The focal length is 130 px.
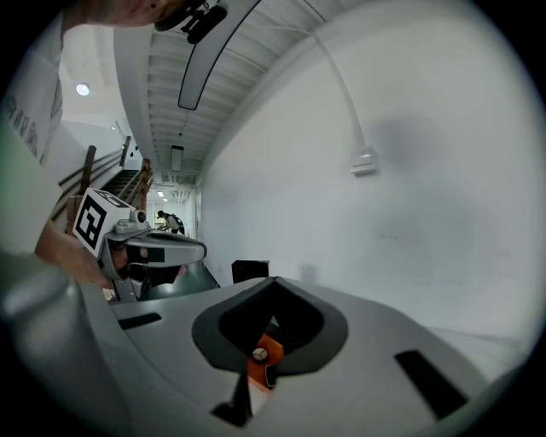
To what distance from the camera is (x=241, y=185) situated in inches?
44.36

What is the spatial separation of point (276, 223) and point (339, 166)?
453 millimetres

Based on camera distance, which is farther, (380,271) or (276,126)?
(276,126)

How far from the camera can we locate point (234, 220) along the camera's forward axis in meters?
1.25

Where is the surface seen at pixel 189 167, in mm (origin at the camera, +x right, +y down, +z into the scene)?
(-2219, -1295, 2939)

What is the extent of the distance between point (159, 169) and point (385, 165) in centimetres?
429.2

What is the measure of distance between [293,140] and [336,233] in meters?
0.53

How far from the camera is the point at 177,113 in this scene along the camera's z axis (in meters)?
1.23

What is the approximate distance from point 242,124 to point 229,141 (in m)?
0.36

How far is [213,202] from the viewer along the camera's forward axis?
1863 mm

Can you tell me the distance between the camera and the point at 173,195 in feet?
12.88

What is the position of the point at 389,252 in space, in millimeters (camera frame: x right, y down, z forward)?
(378, 116, 334)

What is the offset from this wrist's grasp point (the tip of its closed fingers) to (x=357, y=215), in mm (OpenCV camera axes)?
(308, -58, 317)

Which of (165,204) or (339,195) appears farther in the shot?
(165,204)

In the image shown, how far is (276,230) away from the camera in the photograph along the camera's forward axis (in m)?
0.76

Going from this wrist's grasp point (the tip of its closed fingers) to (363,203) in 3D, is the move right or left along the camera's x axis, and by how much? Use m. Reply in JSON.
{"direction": "right", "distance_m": 0.322}

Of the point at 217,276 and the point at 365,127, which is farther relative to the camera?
the point at 217,276

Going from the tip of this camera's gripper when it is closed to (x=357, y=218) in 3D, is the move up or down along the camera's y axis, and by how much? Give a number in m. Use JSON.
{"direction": "up", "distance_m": 0.049}

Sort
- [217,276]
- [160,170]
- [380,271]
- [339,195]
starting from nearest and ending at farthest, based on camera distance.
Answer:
[380,271], [339,195], [217,276], [160,170]

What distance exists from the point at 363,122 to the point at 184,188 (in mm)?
4728

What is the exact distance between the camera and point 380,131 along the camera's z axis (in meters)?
0.33

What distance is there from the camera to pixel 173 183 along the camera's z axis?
3525 millimetres

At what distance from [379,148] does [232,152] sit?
1.35m

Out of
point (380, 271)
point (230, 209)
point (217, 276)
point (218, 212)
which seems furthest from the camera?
point (217, 276)

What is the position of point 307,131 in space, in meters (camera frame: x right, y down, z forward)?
(0.168, -0.427, 0.572)

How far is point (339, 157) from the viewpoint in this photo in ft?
1.52

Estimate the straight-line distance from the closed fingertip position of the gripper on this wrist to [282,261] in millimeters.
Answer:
654
